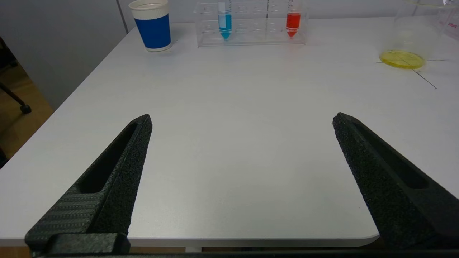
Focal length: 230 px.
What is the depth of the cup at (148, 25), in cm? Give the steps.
Physical size ≈ 6.7 cm
Opposite edges: (136, 26), (169, 24)
Size in the image = √((169 − 136)² + (26 − 24)²) = 33 px
Depth = focal length × physical size / size in the image = 230 × 6.7 / 33 = 46.7 cm
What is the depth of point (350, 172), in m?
0.255
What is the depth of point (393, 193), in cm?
7.6
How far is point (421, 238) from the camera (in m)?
0.065
